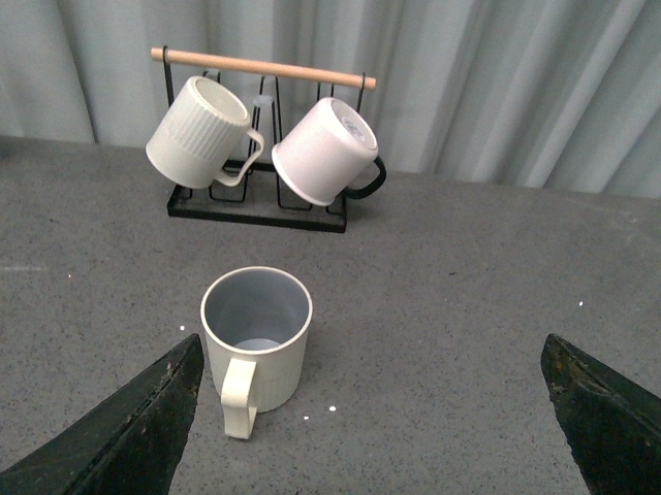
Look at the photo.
The z-distance from the camera to the cup at 255,311 is 365 millimeters.
The left/right displacement of the cup at 255,311 relative to the tool tip is 76 millimeters left.
